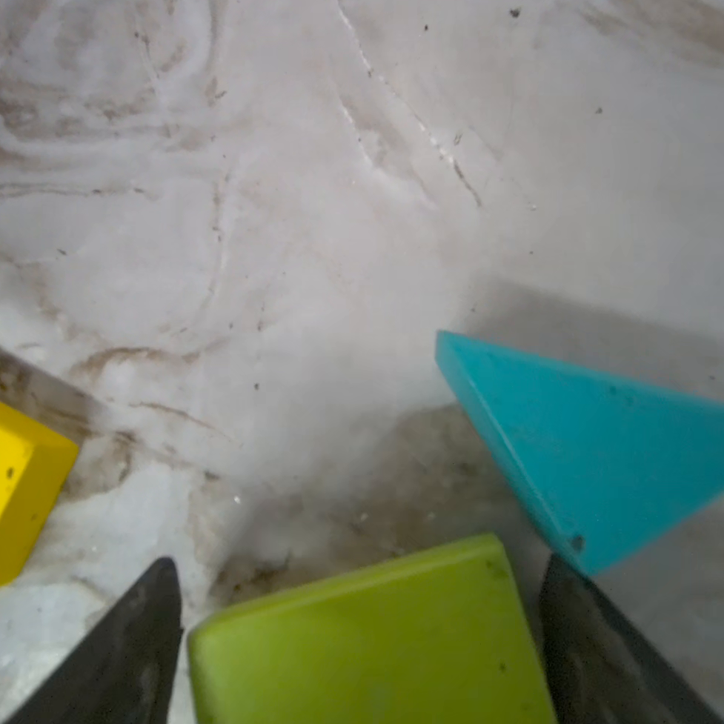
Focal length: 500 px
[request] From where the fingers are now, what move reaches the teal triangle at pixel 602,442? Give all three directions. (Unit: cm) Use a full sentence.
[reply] Getting the fingertips onto the teal triangle at pixel 602,442 requires moving 3.7 cm right, 3.5 cm up and 0.2 cm back.
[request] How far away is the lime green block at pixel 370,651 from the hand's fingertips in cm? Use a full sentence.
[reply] From the fingertips, the distance to the lime green block at pixel 370,651 comes to 1.3 cm.
